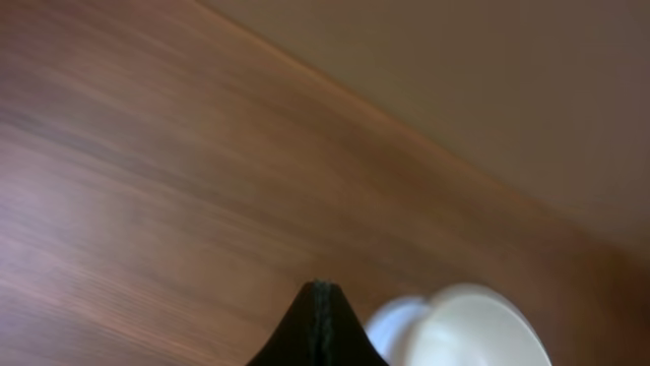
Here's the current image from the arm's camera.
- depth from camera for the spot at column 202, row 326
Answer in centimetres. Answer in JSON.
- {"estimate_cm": 29.1}
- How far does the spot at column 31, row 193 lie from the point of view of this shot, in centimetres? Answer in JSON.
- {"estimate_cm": 28.0}
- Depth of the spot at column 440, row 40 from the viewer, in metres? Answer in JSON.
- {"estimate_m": 0.388}
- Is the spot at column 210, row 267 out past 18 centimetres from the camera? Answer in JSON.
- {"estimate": true}
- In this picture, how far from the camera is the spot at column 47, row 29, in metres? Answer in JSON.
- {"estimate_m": 0.343}
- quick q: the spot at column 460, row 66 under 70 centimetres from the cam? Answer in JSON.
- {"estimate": true}
